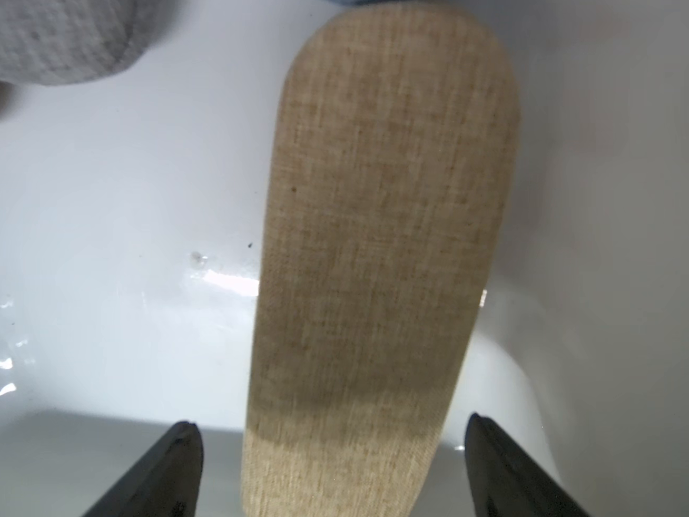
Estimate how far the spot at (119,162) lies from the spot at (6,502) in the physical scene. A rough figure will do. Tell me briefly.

Just about 14cm.

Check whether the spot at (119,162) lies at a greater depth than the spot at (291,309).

Yes

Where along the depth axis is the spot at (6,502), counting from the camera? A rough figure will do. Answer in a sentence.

That's 14cm.

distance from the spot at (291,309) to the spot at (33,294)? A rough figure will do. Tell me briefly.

12cm or so.

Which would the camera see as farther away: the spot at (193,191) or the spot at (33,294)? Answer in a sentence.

The spot at (33,294) is the more distant one.

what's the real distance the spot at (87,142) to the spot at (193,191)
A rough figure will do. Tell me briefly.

Roughly 4cm.

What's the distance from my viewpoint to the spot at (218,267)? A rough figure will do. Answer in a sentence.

The camera is 13cm from the spot at (218,267).

